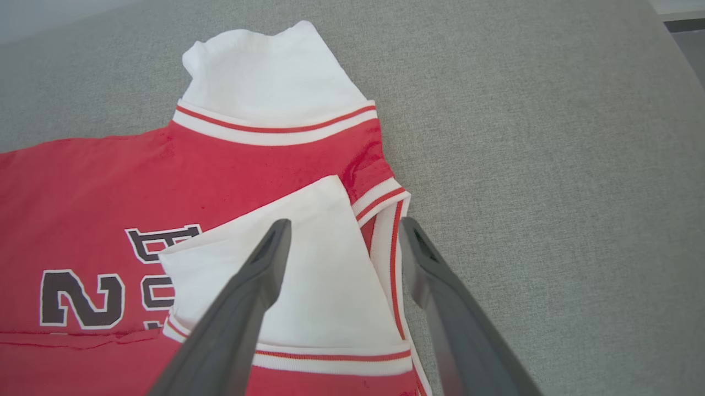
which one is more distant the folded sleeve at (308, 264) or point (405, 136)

Point (405, 136).

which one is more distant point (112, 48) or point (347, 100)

Point (112, 48).

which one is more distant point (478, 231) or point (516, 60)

Point (516, 60).

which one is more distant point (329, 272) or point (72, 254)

Point (72, 254).

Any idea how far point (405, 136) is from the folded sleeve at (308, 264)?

Approx. 4.6 inches.

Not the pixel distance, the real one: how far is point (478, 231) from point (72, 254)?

Approx. 11.9 inches.

